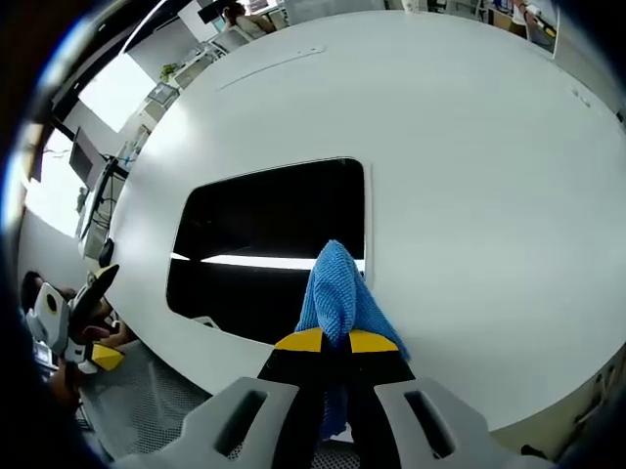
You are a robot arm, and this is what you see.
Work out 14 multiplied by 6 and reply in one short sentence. 14 multiplied by 6 is 84.
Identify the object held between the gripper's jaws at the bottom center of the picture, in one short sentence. It is a blue cloth.
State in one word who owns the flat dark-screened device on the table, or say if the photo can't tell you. Unknown
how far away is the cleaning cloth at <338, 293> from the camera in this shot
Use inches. About 4.0 inches
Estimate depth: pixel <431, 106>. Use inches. About 6.8 inches
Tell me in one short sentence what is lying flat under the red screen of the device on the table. The device's screen is black, not red, and it lies directly on the white tabletop.
